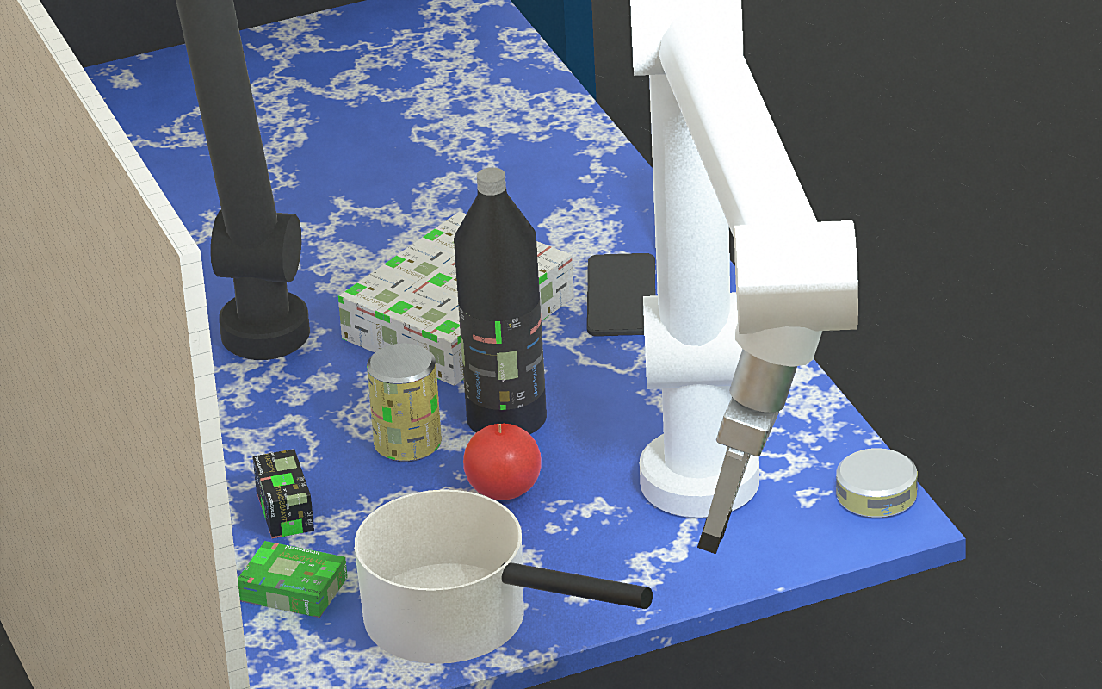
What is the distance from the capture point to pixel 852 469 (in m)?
4.328

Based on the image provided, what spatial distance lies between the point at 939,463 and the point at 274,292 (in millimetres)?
1211

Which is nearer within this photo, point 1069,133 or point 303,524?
point 303,524

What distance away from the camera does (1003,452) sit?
5.464m

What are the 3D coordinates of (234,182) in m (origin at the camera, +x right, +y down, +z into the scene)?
(-0.344, -0.177, 4.471)

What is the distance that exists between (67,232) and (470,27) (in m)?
1.143

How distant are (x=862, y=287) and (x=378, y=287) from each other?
4.429 ft

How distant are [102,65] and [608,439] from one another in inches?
41.80

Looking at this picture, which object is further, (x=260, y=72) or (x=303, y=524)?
(x=260, y=72)

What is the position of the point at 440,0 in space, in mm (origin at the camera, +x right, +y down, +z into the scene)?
(-142, -442, 5279)

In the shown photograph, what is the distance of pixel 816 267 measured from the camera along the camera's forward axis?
3.606 metres

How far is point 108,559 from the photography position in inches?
174.53

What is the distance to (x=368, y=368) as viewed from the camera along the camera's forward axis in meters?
4.399

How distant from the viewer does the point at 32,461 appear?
4730 millimetres

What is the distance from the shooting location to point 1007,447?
547.3 centimetres

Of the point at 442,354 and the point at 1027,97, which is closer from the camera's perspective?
the point at 442,354

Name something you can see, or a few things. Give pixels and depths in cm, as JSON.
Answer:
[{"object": "pot", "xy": [455, 577], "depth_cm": 425.7}, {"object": "box", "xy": [292, 579], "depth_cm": 422.7}]

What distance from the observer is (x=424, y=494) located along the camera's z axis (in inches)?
166.48
